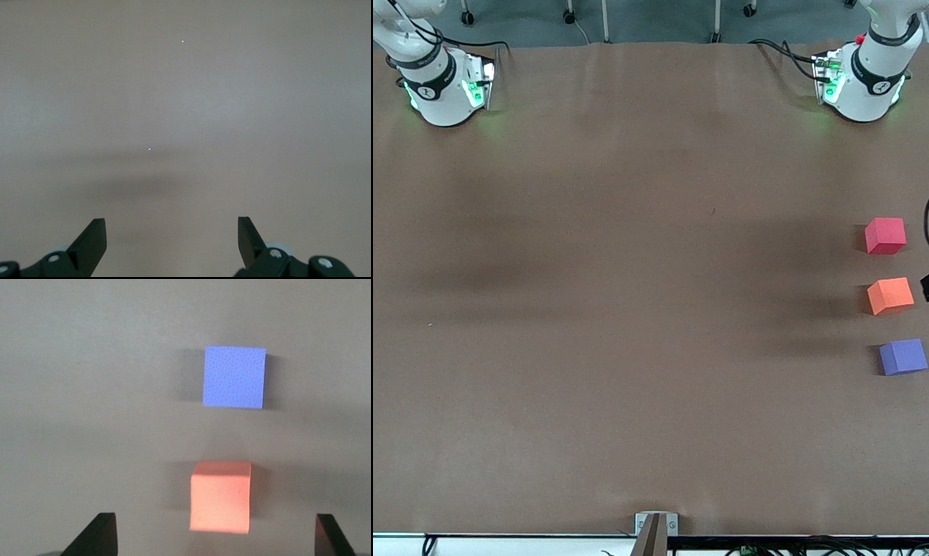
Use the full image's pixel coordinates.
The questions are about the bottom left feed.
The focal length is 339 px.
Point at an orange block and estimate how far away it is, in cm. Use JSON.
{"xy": [219, 497], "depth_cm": 35.2}
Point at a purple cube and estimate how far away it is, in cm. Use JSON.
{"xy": [234, 377], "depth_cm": 34.0}
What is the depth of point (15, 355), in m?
0.402
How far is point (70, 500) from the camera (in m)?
0.419
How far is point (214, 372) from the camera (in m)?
0.340
